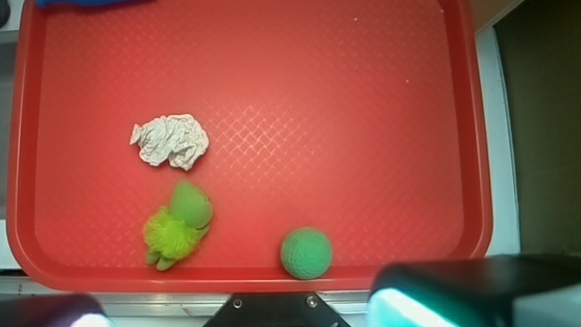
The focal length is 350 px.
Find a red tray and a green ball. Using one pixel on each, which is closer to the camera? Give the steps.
Red tray: pixel (368, 95), depth ~ 30.8 cm
Green ball: pixel (306, 253), depth ~ 26.8 cm
Comparison: 26.8 < 30.8
Closer: green ball
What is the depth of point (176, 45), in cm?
31.0
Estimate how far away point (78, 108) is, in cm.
30.3
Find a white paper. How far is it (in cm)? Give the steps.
Pixel: (172, 140)
Opposite edges: (129, 142), (209, 142)
Span in the image = 209 - 129 = 80 px
True span ~ 6.9 cm
Depth = focal length * true span / span in the image = 350 * 6.9 / 80 = 30.2 cm
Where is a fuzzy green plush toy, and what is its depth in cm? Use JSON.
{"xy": [178, 227], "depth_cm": 27.0}
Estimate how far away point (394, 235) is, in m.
0.295
